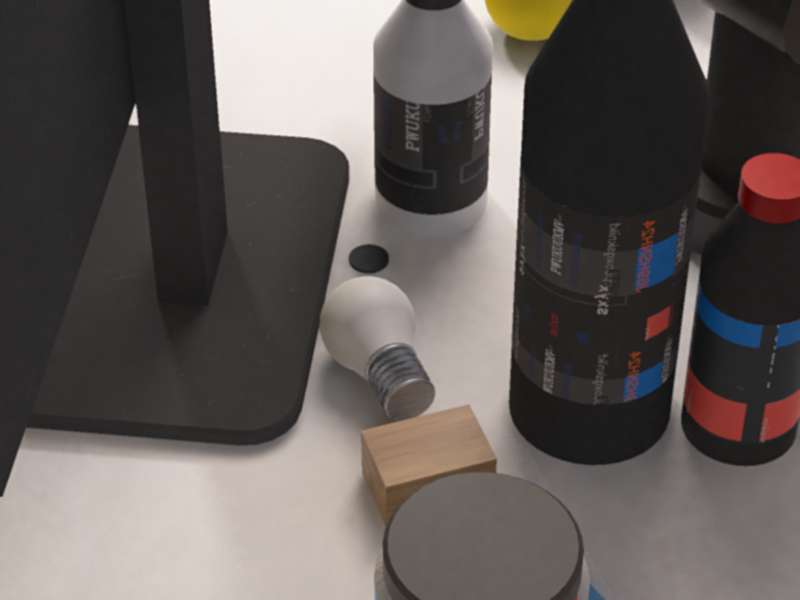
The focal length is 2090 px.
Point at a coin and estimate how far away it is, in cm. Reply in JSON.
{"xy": [368, 258], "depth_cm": 105.5}
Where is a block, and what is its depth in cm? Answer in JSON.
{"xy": [422, 454], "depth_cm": 92.2}
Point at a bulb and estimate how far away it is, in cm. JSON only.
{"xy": [378, 343], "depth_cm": 96.2}
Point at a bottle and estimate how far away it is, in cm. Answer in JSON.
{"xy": [748, 323], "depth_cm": 89.4}
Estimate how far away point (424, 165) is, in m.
1.04
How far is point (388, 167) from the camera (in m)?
1.05
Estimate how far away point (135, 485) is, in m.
0.95
